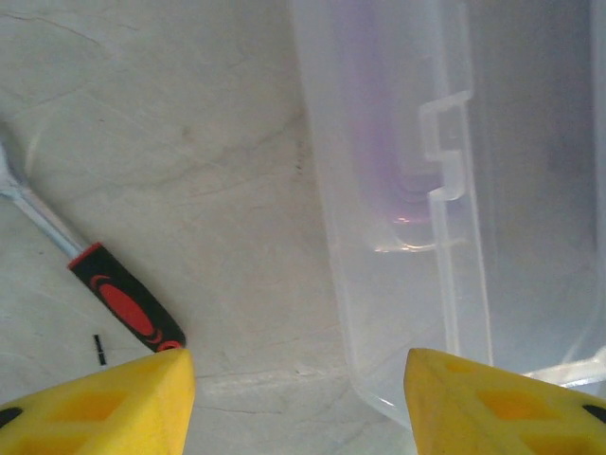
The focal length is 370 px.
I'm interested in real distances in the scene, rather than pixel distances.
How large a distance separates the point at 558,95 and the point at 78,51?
0.254m

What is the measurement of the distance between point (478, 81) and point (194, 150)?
0.158m

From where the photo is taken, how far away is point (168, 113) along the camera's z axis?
0.586 ft

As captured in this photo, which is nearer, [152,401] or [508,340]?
[152,401]

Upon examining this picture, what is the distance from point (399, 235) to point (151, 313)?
0.443 ft

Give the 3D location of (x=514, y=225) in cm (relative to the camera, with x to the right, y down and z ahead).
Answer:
(13.0, -0.2, 22.0)

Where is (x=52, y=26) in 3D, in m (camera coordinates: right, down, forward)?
(-0.110, -0.091, 0.165)

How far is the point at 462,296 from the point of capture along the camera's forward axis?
8.72 inches

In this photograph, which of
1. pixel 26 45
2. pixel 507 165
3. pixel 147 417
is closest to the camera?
pixel 147 417

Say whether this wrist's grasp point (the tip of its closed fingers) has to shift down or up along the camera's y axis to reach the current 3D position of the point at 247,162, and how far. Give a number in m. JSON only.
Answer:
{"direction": "up", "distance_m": 0.068}

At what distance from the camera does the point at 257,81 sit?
0.600 ft

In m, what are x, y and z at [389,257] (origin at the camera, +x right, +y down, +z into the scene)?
(0.052, 0.016, 0.209)

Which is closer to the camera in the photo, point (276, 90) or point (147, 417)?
point (147, 417)

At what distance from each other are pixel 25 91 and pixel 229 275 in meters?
0.127

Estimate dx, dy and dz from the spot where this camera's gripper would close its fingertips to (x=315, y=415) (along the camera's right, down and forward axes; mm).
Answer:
(10, 74, 122)

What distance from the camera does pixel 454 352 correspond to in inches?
8.89

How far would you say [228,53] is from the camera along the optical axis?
0.179 metres

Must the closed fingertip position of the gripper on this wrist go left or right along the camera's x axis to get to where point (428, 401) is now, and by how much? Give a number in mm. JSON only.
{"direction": "right", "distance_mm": 27}

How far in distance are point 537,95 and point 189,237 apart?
20.8 cm

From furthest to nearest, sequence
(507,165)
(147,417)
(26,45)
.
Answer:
(507,165) → (26,45) → (147,417)

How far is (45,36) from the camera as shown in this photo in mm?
165

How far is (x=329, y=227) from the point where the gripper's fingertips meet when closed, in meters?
0.114

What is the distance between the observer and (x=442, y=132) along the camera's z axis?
204 millimetres

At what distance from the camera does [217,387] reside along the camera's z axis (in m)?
0.202

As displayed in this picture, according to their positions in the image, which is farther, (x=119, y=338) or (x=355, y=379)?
(x=355, y=379)

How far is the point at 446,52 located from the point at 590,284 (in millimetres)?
174

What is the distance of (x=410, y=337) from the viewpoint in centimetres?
21.9
